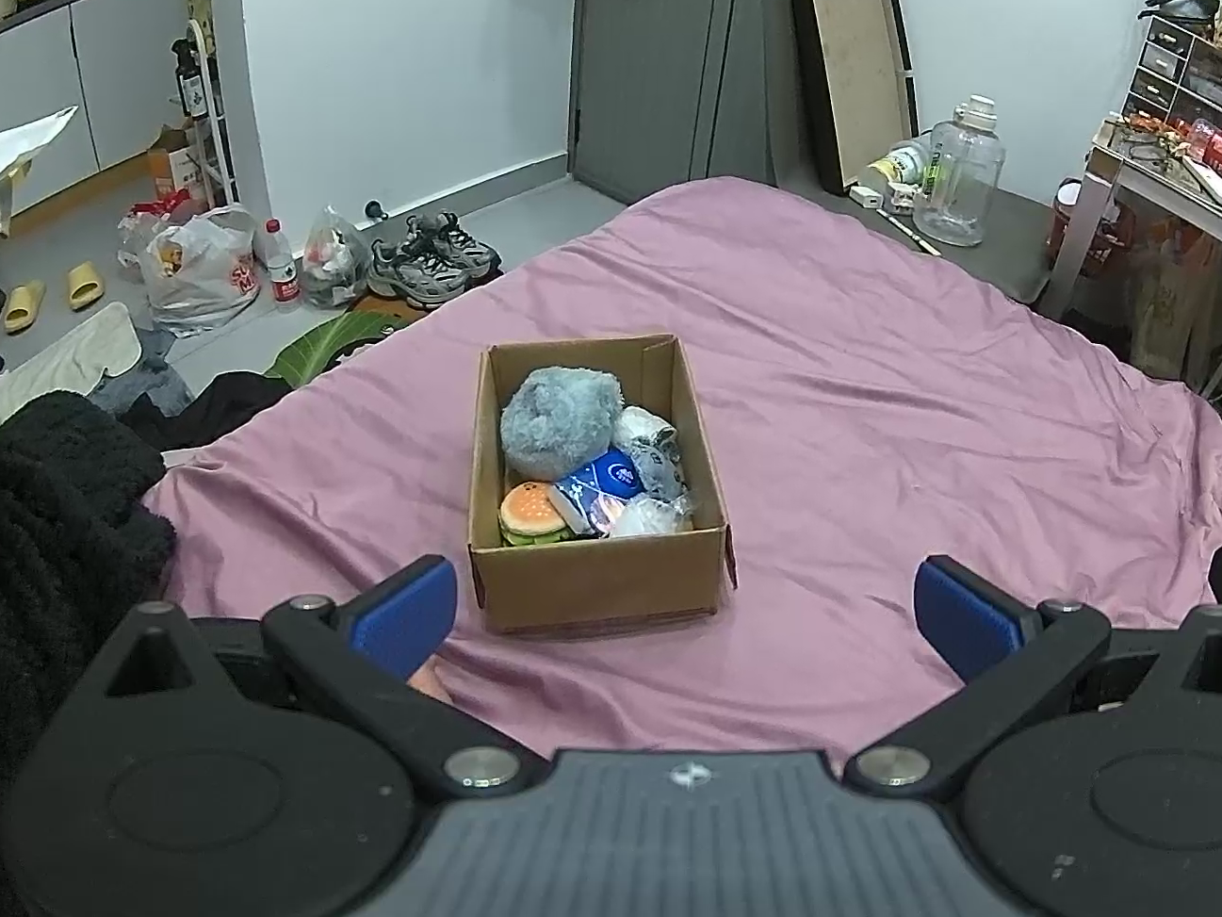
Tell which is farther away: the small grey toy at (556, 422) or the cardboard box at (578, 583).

Looks like the small grey toy.

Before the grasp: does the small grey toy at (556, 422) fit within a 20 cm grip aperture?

yes

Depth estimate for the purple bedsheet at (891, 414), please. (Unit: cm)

I'd estimate 62.3 cm.

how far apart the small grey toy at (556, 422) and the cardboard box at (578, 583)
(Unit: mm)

Roughly 126 mm.

